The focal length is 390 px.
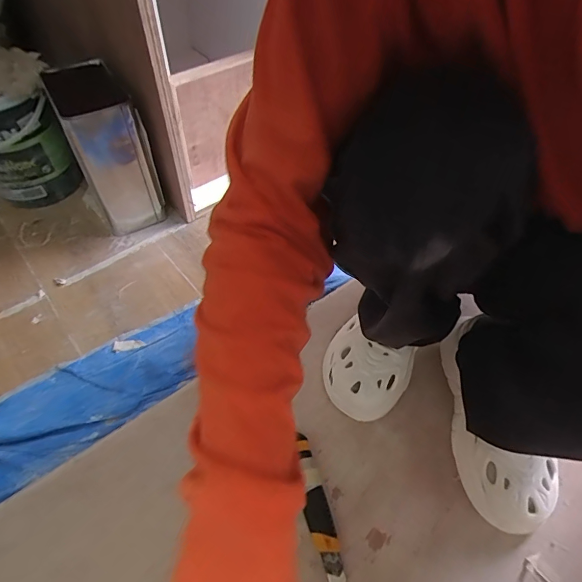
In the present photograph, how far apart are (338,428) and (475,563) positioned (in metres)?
0.202

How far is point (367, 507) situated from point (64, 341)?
0.499m

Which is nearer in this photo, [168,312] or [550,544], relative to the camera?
[550,544]

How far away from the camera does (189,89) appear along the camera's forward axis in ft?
2.128

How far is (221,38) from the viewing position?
3.643 feet

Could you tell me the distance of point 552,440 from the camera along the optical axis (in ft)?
1.042

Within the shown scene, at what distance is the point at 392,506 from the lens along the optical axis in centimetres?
45.9

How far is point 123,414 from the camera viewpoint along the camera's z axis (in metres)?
0.540

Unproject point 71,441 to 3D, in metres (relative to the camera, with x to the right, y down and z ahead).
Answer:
(-0.290, 0.198, 0.516)

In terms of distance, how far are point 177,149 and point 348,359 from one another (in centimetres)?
43.4

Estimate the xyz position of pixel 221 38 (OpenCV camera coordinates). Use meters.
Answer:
(-0.197, -0.720, 1.112)

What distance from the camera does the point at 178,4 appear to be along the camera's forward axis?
935 mm

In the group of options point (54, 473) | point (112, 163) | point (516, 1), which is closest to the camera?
point (516, 1)

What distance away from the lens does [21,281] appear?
66.5 centimetres

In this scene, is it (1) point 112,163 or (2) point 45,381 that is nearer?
(2) point 45,381

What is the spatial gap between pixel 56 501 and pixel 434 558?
43.5 centimetres

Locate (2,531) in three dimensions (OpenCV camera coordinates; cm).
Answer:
(-32.0, 26.7, 43.4)

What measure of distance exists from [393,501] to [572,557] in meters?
0.202

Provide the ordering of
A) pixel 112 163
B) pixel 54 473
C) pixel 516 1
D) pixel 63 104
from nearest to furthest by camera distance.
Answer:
pixel 516 1 < pixel 54 473 < pixel 63 104 < pixel 112 163

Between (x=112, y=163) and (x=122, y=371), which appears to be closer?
(x=122, y=371)

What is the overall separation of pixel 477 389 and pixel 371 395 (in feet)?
0.398

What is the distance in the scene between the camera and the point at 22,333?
2.015ft

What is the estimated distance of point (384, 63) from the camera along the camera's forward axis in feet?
0.712
